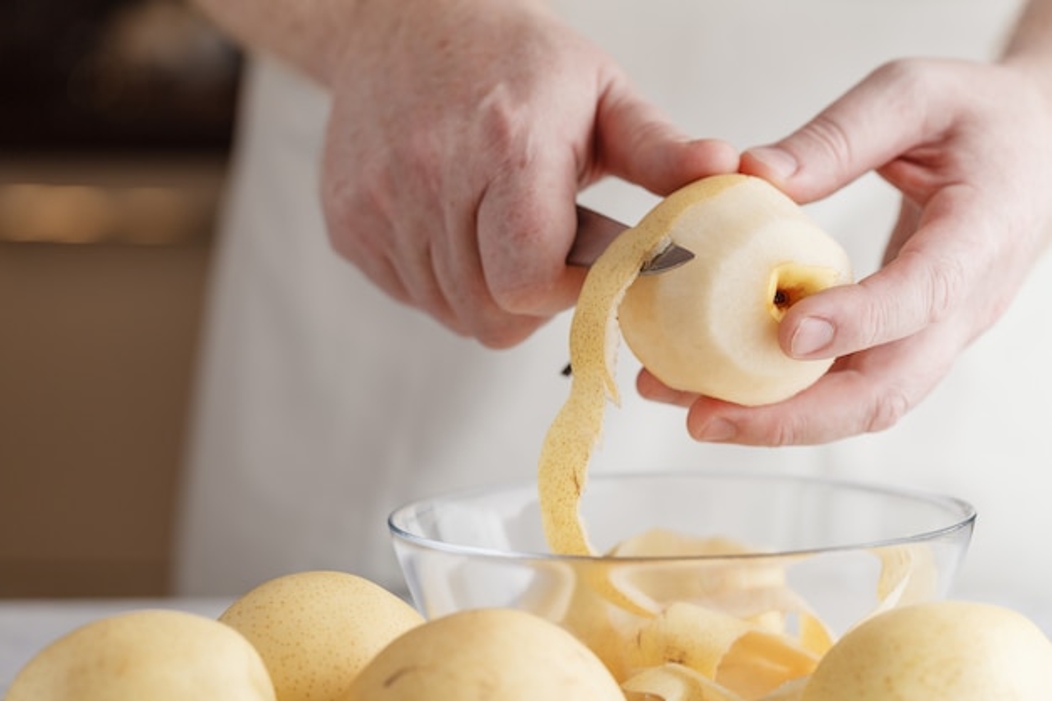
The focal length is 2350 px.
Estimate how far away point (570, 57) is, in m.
1.017
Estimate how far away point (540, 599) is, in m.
0.770
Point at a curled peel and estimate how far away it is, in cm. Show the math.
Pixel: (599, 363)
Endpoints: (545, 535), (696, 182)
Apparent size = √((696 - 545)² + (535 - 182)²) = 384 px
Physical size ≈ 14.0 cm
Distance from the camera = focal length × physical size / apparent size = 2350 × 14.0 / 384 = 85.7 cm
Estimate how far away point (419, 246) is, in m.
1.085
